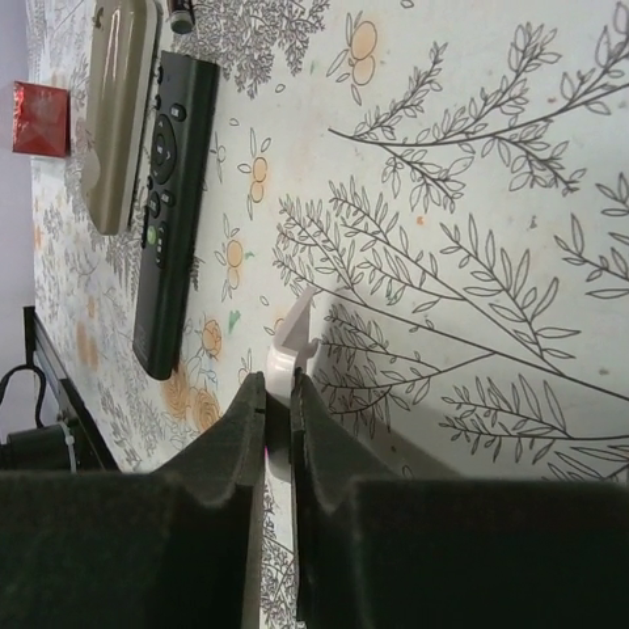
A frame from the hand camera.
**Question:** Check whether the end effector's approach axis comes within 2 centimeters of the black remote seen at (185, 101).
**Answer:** Nope.

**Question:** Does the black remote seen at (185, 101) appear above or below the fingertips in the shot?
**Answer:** Above.

